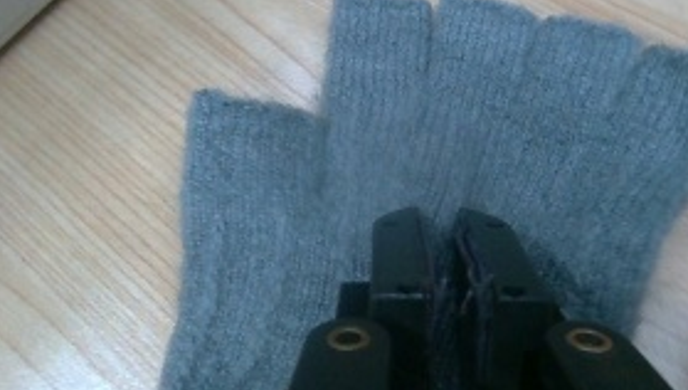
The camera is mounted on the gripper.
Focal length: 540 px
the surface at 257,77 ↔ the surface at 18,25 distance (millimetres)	64
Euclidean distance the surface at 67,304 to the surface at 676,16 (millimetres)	165
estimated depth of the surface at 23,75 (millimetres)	148
